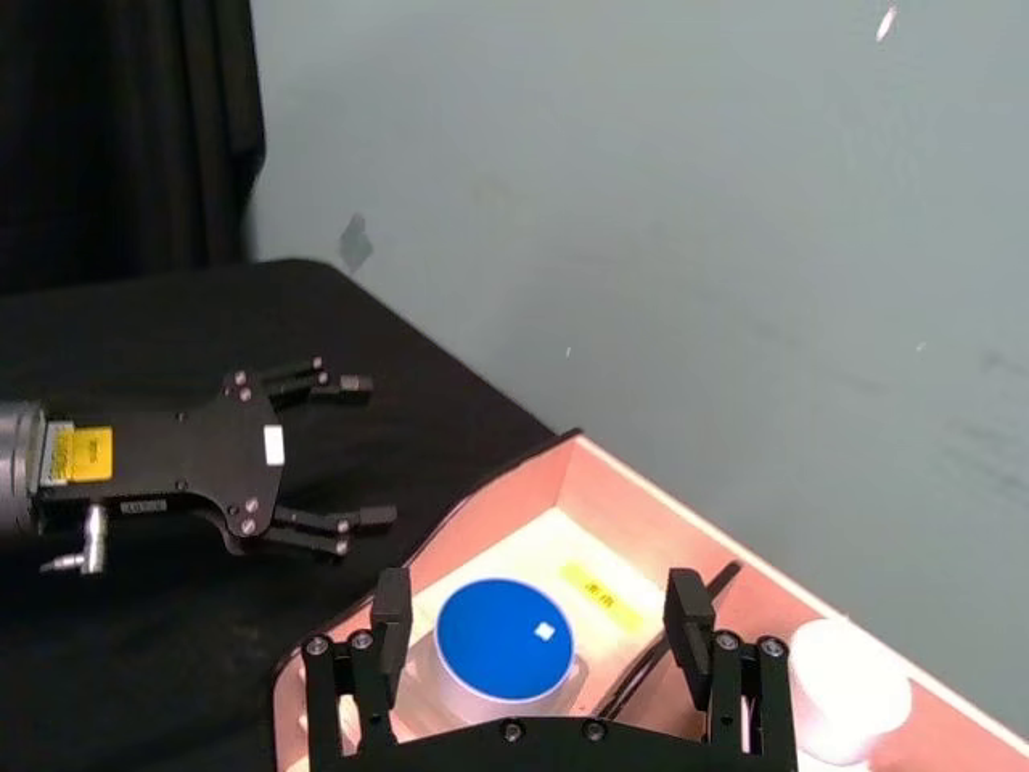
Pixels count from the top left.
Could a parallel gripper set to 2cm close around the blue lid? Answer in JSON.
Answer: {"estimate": false}
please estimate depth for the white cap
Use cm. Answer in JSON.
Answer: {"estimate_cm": 18.4}
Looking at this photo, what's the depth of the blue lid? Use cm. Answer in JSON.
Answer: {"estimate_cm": 23.6}
